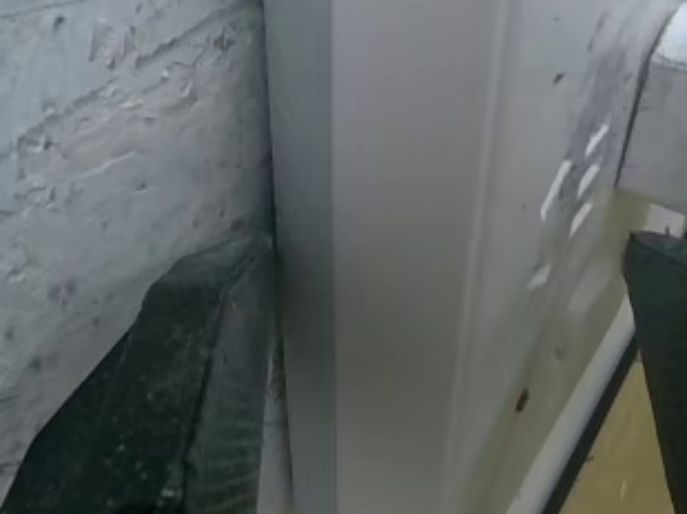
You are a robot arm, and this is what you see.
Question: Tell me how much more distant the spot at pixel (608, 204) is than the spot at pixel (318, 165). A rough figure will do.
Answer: 4 centimetres.

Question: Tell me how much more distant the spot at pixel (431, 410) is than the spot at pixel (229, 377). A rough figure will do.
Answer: 3 centimetres.

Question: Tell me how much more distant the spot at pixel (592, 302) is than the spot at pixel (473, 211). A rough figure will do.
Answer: 4 centimetres.

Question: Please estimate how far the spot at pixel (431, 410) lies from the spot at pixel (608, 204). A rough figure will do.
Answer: 5 centimetres.

